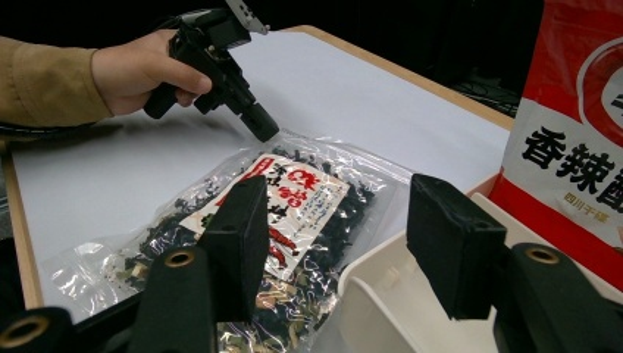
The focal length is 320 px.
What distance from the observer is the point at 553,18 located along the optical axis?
19.8 cm

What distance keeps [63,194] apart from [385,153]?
1.094 feet

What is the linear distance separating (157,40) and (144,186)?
0.481ft

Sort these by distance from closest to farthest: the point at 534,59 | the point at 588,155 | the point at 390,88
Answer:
the point at 588,155 < the point at 534,59 < the point at 390,88

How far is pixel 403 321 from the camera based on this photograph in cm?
22.5

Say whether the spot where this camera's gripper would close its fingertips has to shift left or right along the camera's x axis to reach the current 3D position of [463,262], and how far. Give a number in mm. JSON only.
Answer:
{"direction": "right", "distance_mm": 25}

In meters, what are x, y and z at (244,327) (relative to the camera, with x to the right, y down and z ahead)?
(-0.043, 0.098, 0.208)

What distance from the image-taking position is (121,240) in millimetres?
270

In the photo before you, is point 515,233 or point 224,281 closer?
point 224,281

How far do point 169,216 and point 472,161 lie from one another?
1.070ft

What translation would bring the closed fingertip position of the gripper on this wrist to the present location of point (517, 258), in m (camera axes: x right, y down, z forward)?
(0.033, 0.010, -0.048)

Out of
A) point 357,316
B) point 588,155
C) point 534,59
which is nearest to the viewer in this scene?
point 357,316

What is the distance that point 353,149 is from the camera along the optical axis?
1.216 ft

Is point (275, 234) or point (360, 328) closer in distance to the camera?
point (360, 328)

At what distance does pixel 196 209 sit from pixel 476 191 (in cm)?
23.4

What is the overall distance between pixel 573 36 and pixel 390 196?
185 mm

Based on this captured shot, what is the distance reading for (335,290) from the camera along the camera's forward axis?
23.9 cm

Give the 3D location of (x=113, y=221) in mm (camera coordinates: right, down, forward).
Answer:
(-176, 40, 284)

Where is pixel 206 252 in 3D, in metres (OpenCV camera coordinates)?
(-0.023, 0.017, 0.070)

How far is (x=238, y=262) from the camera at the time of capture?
0.232ft

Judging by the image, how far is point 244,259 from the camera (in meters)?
0.071

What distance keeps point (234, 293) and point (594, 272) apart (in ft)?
0.790

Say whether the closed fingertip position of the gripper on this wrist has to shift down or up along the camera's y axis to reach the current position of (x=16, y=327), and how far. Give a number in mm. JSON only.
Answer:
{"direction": "down", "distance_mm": 18}

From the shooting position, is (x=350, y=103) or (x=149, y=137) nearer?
(x=149, y=137)

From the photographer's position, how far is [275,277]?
22.7cm

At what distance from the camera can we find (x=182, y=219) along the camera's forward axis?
26.1 centimetres

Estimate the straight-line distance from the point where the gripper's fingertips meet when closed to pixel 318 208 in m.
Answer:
0.168
